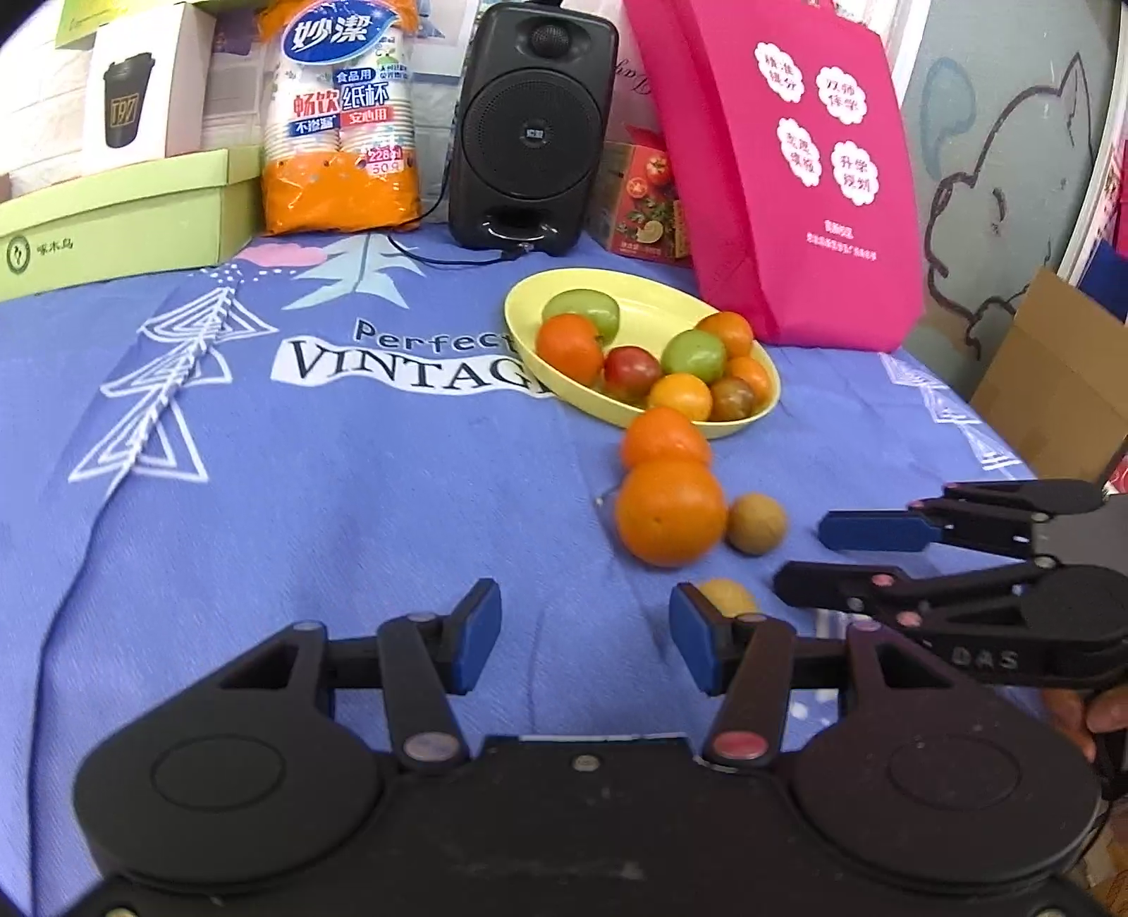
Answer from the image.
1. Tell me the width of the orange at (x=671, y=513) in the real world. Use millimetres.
42 millimetres
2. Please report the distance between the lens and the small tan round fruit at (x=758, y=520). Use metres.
0.210 metres
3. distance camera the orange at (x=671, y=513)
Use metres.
0.185 metres
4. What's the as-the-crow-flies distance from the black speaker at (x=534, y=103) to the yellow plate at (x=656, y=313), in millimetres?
208 millimetres
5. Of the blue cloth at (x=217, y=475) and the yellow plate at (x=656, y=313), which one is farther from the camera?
The yellow plate
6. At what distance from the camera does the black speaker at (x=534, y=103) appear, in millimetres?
358 millimetres
